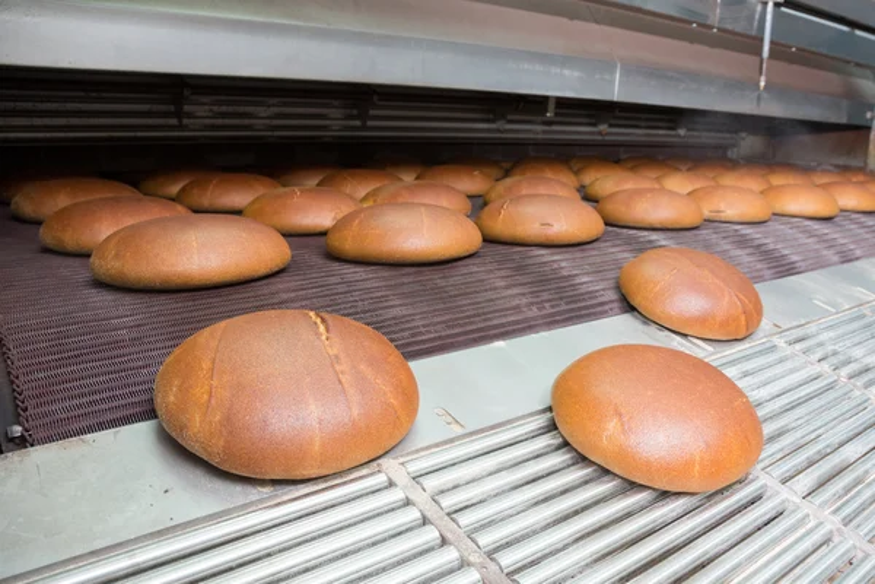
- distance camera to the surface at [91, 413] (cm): 63
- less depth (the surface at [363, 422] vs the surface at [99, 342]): surface at [363, 422]
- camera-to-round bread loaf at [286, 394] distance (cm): 59
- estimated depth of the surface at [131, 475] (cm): 58
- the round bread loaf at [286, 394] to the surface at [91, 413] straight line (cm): 18
